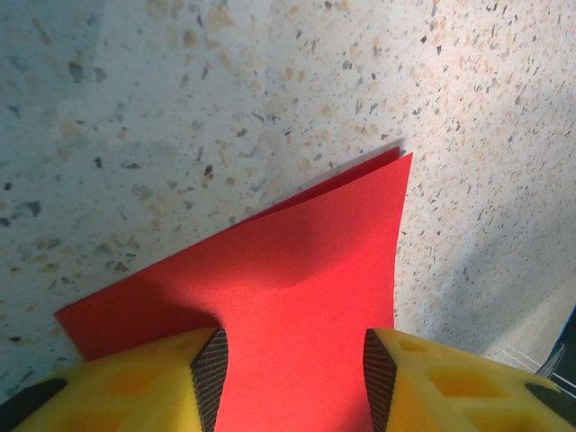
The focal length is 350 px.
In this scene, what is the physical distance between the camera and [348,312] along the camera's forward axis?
0.125 m

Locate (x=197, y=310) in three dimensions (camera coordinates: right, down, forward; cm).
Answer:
(-2.2, 2.3, 8.4)

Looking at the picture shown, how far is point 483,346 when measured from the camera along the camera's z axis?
0.264 meters

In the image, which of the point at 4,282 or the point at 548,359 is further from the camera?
the point at 548,359

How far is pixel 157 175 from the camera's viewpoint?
2.61 inches

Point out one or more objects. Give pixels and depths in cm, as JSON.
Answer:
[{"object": "counter", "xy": [181, 90], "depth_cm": 6.3}, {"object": "paper", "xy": [306, 271], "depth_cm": 10.2}]

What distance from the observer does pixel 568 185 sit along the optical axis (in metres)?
0.236

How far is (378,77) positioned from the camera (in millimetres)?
91

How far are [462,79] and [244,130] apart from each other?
0.083 meters

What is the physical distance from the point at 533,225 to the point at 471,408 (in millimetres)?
212

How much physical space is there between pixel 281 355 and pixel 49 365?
0.209 ft

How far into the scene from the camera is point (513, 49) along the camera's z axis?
127 millimetres

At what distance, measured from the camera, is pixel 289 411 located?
127mm

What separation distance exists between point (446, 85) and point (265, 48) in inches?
2.72

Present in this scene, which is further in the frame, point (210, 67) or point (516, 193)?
point (516, 193)

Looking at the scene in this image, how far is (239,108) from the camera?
0.071 metres

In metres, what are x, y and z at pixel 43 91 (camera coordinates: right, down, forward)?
(-0.036, -0.018, 0.052)

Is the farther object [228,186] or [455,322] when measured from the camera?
[455,322]
